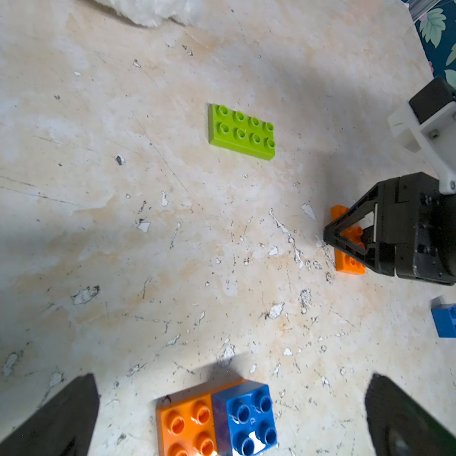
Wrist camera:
Carrying the orange brick at pixel 354,237 to the blue brick at pixel 243,405 means a horizontal move to the left in the frame.
With the green brick at pixel 240,133 as the reference, the orange brick at pixel 354,237 lies to the right in the picture.
Pushing the blue brick at pixel 243,405 to the orange brick at pixel 354,237 moves it, in depth from the camera, farther
best vertical move in the frame to get away from the blue brick at pixel 243,405: up
Pushing the blue brick at pixel 243,405 to the green brick at pixel 240,133 moves it, in depth from the camera, farther
In this shot, the vertical image direction of the blue brick at pixel 243,405 with respect to the orange brick at pixel 354,237 is down.
